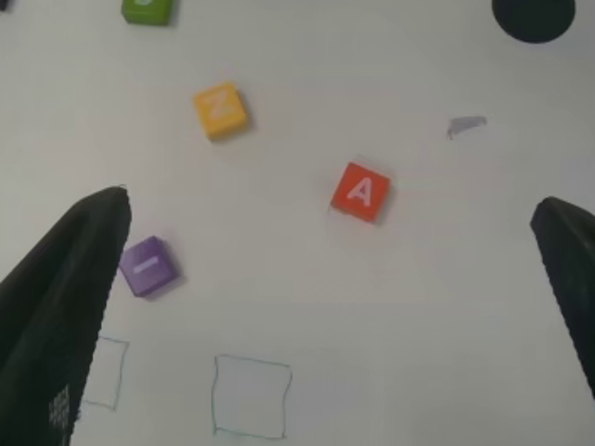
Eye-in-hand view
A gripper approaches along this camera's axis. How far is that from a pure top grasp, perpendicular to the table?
about 10°
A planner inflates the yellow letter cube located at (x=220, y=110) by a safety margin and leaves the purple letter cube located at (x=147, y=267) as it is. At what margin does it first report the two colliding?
about 8 centimetres
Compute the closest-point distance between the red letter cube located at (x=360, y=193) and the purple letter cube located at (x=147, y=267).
about 11 centimetres
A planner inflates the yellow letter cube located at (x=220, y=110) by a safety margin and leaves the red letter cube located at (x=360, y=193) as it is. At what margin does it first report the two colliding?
about 7 centimetres
